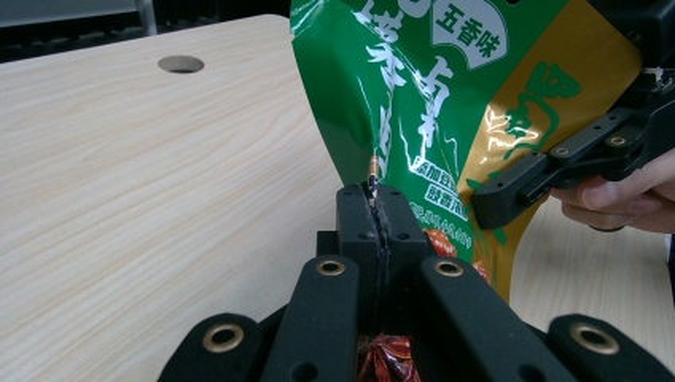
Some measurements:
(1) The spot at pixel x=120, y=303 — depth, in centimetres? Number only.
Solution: 19.2
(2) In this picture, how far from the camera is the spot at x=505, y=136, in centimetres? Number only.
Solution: 18.4
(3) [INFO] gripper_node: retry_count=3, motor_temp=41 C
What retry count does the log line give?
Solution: 3 retries
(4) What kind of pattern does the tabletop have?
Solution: It has a light wood-grain pattern.
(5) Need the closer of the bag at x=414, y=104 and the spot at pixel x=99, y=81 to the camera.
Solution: bag at x=414, y=104
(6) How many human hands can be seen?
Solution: One human hand can be seen.
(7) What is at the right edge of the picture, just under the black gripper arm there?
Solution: A person's fingers
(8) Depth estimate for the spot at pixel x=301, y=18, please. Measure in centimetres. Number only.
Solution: 11.9
